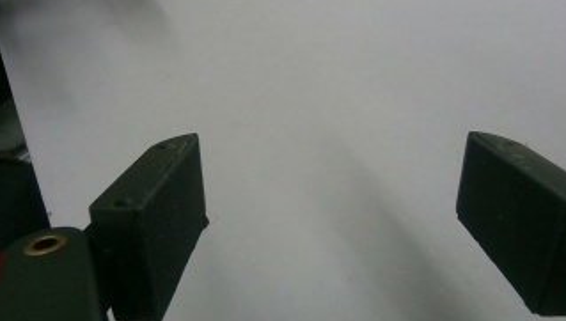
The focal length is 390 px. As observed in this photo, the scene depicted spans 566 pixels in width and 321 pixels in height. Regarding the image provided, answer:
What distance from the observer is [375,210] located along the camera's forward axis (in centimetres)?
15.2

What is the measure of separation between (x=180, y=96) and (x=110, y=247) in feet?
0.519

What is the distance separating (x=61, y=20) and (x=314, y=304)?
290 mm

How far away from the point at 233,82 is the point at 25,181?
6.18 inches

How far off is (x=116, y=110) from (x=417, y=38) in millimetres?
172

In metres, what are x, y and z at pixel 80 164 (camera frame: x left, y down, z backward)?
(0.109, 0.002, -0.214)

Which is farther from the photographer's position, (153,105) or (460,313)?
(153,105)

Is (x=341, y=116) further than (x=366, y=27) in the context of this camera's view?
No

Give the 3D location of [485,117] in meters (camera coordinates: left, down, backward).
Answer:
(-0.086, -0.018, -0.159)

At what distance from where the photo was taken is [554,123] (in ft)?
0.488

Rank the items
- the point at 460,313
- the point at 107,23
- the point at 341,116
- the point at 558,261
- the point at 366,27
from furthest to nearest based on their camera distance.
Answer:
the point at 107,23 → the point at 366,27 → the point at 341,116 → the point at 460,313 → the point at 558,261

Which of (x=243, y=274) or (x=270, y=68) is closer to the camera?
(x=243, y=274)

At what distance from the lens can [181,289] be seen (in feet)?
0.521

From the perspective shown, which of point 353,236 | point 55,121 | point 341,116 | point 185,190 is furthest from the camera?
point 55,121

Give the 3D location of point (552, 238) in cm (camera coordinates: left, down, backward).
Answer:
(-5.0, 1.5, -6.8)

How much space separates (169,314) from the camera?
15.4cm

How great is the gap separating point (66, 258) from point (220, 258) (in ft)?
0.321

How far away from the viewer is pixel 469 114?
16.2 cm

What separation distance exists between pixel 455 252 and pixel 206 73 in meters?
0.160

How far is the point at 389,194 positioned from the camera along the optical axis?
0.154 meters

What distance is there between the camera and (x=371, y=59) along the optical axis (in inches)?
7.62

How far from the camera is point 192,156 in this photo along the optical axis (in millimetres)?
97

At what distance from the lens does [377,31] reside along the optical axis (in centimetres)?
20.3
